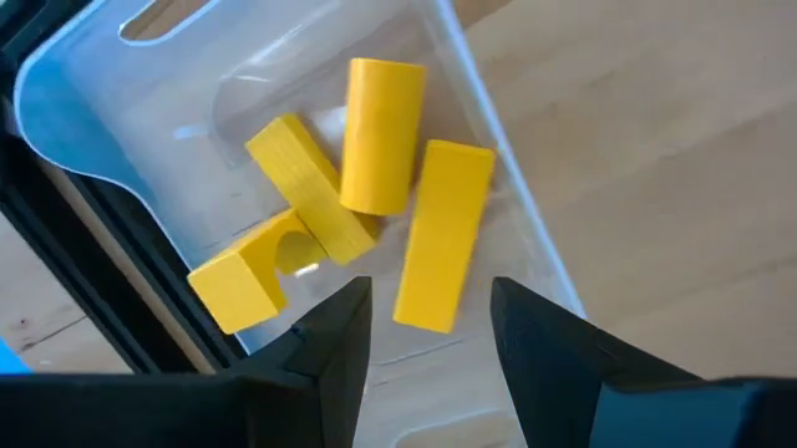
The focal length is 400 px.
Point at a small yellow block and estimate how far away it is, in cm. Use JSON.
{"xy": [457, 163], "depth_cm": 17.0}
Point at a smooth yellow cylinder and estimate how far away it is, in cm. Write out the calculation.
Position in the image: (386, 82)
Edges: (370, 213), (389, 61)
Size in pixels = √((389 - 370)² + (213 - 61)²) = 153 px
Real size ≈ 6.0 cm
Distance from the camera = focal length × real size / size in pixels = 400 × 6.0 / 153 = 15.7 cm
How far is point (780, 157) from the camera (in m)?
0.166
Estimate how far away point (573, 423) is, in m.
0.068
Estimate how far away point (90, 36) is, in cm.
19.5
